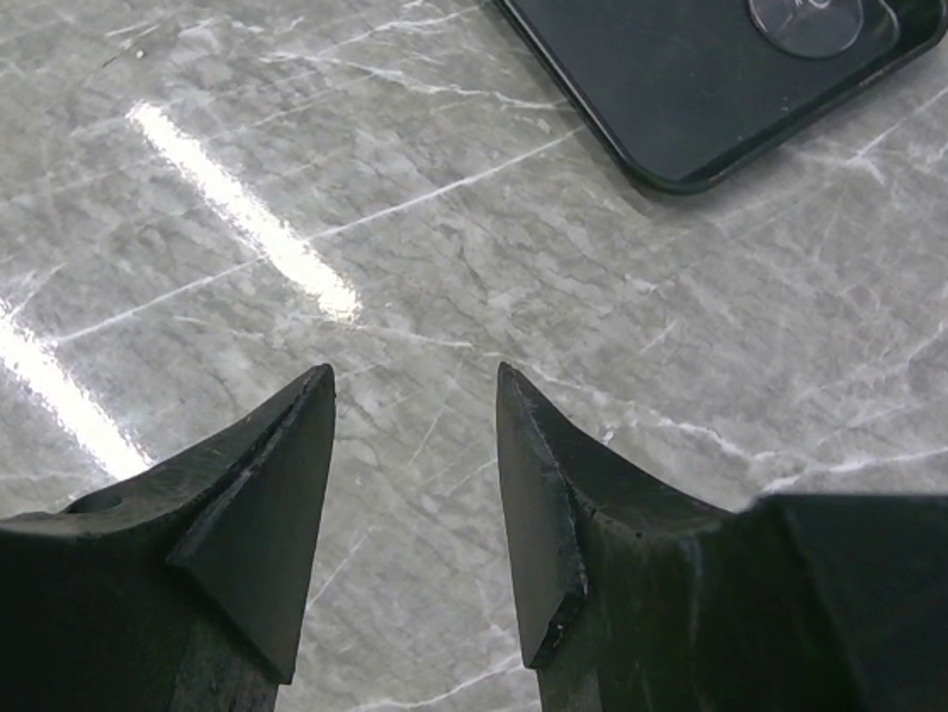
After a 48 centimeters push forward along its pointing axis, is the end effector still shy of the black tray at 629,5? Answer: No
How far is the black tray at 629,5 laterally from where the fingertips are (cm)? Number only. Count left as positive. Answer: -12.0
